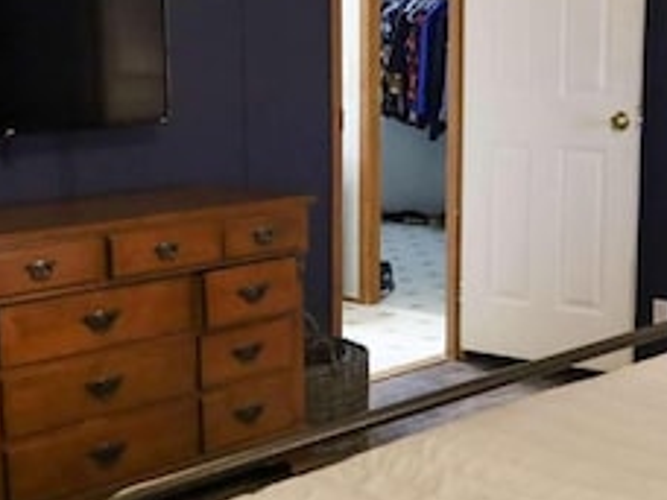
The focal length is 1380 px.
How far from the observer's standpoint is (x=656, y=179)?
496 centimetres

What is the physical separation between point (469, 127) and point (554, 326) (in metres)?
0.82

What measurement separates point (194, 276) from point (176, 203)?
260mm

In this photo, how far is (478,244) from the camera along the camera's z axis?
5301 millimetres

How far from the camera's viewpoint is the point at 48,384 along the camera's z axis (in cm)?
336

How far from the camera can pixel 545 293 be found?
202 inches

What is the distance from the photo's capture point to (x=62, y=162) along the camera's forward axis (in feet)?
13.0

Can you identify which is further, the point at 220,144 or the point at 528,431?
the point at 220,144

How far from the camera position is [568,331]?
16.7 ft

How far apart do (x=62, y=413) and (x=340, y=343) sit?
1.36 m

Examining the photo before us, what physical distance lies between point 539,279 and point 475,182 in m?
0.45

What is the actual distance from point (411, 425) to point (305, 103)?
1144 millimetres

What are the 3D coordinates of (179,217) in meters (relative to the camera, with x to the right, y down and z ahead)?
(-0.40, -0.08, 3.60)

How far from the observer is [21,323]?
328 cm

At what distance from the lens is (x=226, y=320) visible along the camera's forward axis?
376 cm

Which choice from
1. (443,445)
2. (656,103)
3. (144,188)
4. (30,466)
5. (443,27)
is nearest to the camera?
(443,445)

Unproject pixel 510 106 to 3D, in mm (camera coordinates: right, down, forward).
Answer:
(658, -532, 5132)

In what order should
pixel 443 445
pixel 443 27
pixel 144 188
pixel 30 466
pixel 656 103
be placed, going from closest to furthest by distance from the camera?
pixel 443 445 → pixel 30 466 → pixel 144 188 → pixel 656 103 → pixel 443 27

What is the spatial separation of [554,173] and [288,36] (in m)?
1.14

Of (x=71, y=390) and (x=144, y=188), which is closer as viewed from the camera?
(x=71, y=390)

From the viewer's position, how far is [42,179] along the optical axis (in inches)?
154

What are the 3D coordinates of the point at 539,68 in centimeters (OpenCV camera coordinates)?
(75, -66, 503)

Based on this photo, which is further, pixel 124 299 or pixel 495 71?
pixel 495 71
